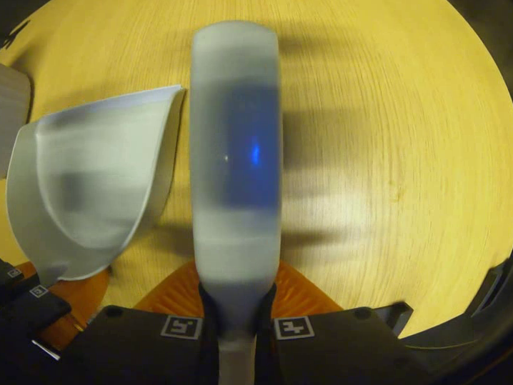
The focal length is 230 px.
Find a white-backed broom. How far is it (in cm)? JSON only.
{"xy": [235, 157], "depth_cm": 8.2}
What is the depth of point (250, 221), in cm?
8.5
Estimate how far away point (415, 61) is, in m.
0.157
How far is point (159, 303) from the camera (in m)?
0.082
